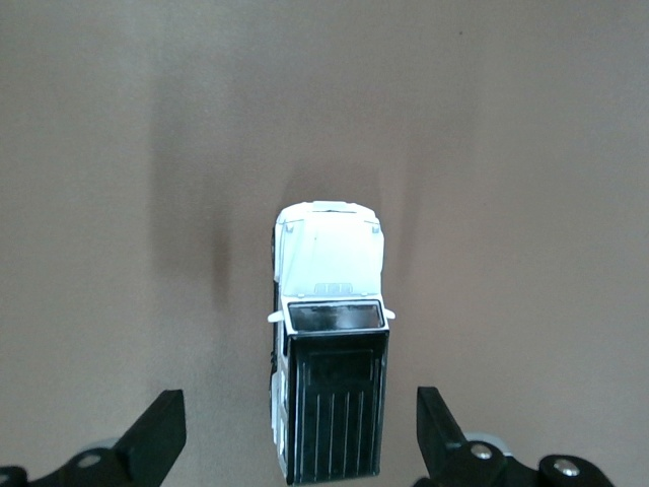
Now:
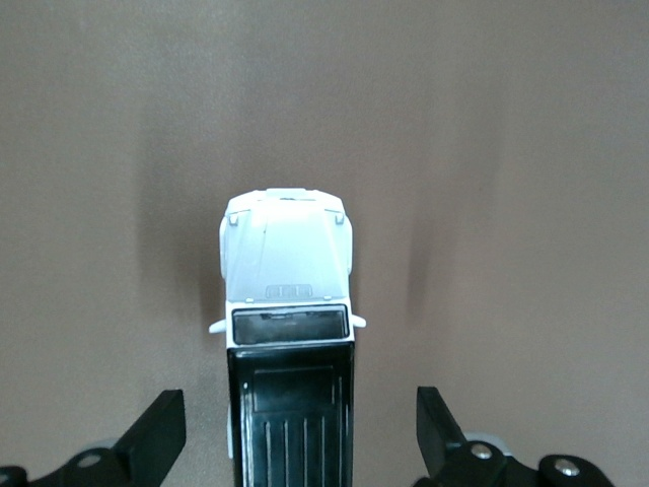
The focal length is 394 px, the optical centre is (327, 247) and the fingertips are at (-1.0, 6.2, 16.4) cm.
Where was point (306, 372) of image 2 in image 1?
[350, 354]
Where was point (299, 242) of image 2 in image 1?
[343, 248]
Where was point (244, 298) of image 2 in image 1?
[297, 294]
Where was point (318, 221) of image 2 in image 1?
[359, 230]
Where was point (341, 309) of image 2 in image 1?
[375, 304]
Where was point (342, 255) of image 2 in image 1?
[376, 259]
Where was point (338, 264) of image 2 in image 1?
[373, 266]
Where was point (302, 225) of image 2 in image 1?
[346, 234]
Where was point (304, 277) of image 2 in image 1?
[346, 277]
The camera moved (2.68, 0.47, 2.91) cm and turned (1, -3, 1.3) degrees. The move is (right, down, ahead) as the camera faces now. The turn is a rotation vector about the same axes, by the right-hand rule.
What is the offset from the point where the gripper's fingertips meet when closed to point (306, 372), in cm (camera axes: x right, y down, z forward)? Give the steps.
Same point in image 1: (350, 354)
Lens distortion: small
Corrected for the turn = (350, 354) rotated by (-1, 3, -1.3) degrees = (373, 361)
Disparity in x = 373 − 306 = 67 px
Pixels from centre = 373 − 327 = 46 px
Depth = (focal length × move right − pixels from centre × move ahead) / disparity = (394 × 2.68 − 46 × 2.91) / 67 = (1055.92 − 133.86) / 67 = 922.06 / 67 = 13.8 cm
Right of the camera = (x − centre x) × depth / focal length = (306 − 327) × 13.8 / 394 = -0.7 cm
Down from the camera = (y − centre y) × depth / focal length = (372 − 247) × 13.8 / 394 = 4.4 cm
Offset = (right, down, depth) − fingertips = (-0.7, 4.4, 13.8) − (-1.0, 6.2, 16.4) = (0.3, -1.8, -2.6) cm
Is that point where the fingertips would close? no
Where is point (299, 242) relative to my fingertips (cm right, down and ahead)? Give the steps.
Same point in image 1: (343, 248)
Lens distortion: small
Corrected for the turn = (343, 248) rotated by (-1, 3, -1.3) degrees = (364, 254)
Disparity in x = 364 − 299 = 65 px
Pixels from centre = 364 − 327 = 37 px
Depth = (focal length × move right − pixels from centre × move ahead) / disparity = (394 × 2.68 − 37 × 2.91) / 65 = (1055.92 − 107.67) / 65 = 948.25 / 65 = 14.6 cm
Right of the camera = (x − centre x) × depth / focal length = (299 − 327) × 14.6 / 394 = -1.0 cm
Down from the camera = (y − centre y) × depth / focal length = (242 − 247) × 14.6 / 394 = -0.2 cm
Offset = (right, down, depth) − fingertips = (-1.0, -0.2, 14.6) − (-1.0, 6.2, 16.4) = (0.0, -6.4, -1.8) cm
Is that point where the fingertips would close? no
